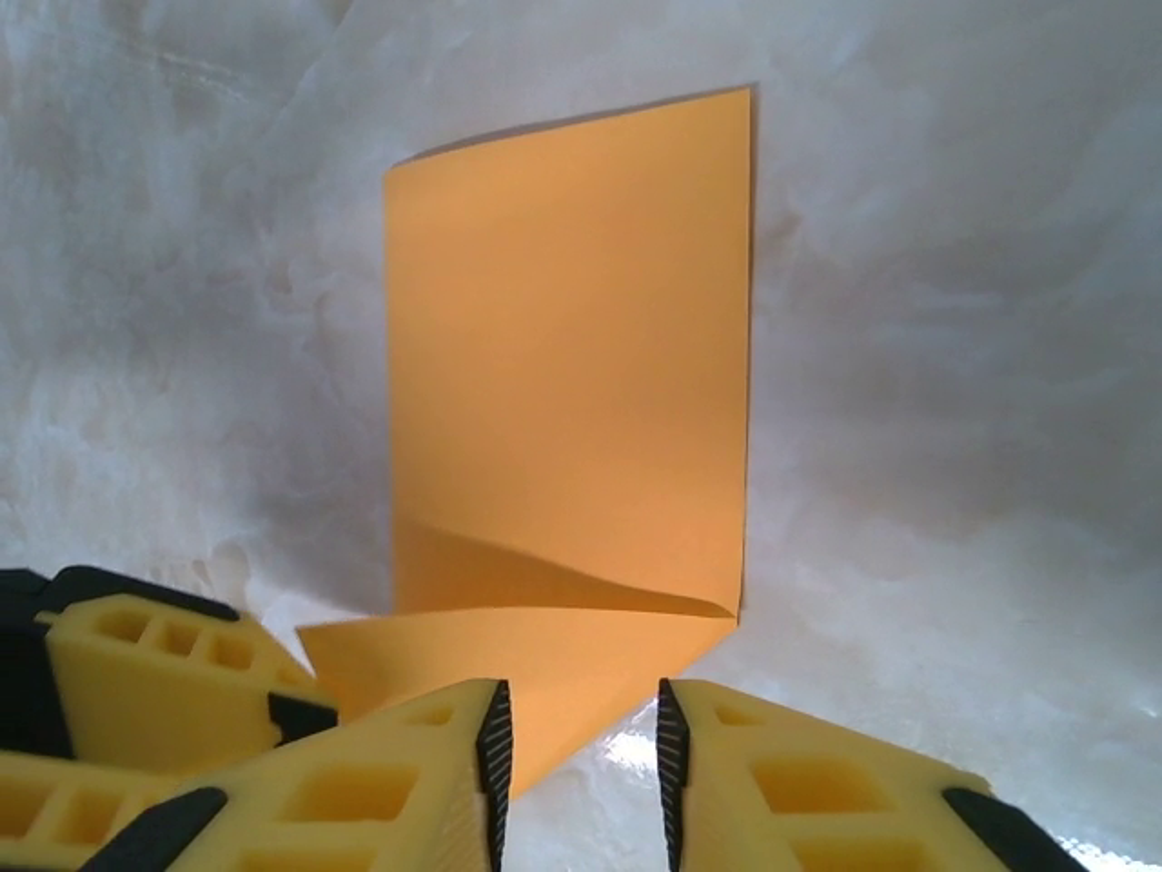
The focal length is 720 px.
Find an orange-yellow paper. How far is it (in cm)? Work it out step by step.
Location: (571, 262)
Edges: (515, 791), (538, 133)
Size in the image = sqrt((538 - 515)**2 + (791 - 133)**2) = 658 px
Physical size ~ 15.7 cm
Depth = focal length * physical size / size in the image = 720 * 15.7 / 658 = 17.2 cm
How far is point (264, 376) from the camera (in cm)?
22.8
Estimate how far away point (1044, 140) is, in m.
0.106
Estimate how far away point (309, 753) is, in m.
0.071
